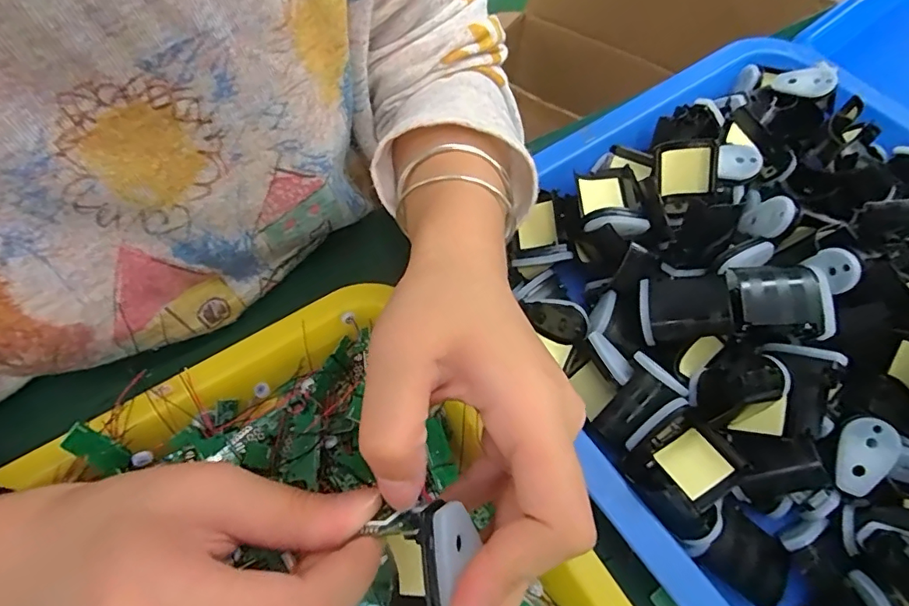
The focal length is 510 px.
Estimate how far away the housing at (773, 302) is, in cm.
24.2
